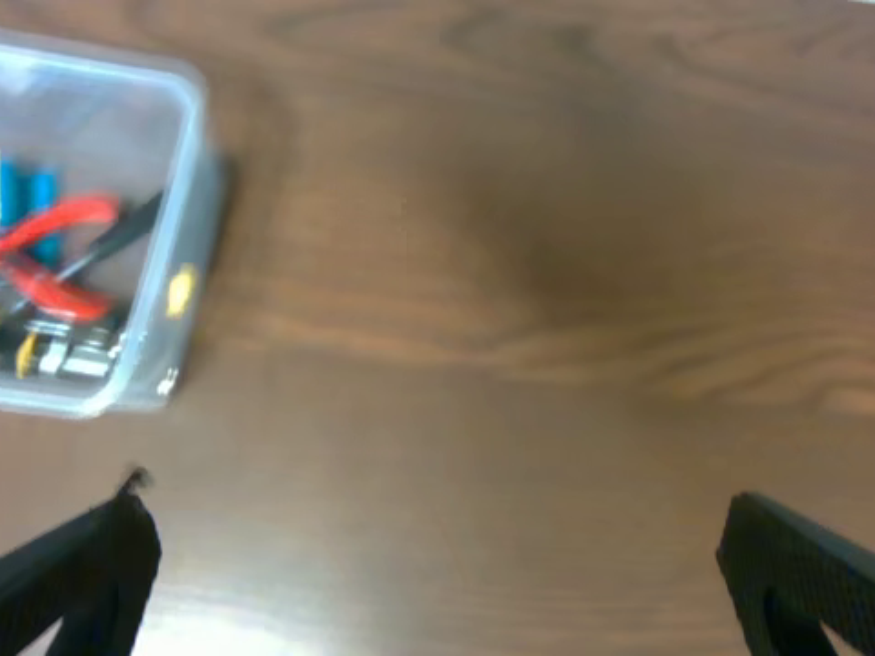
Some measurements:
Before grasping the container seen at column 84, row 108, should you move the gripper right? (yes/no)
no
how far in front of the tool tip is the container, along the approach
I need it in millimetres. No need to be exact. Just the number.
300
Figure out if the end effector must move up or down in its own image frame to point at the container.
up
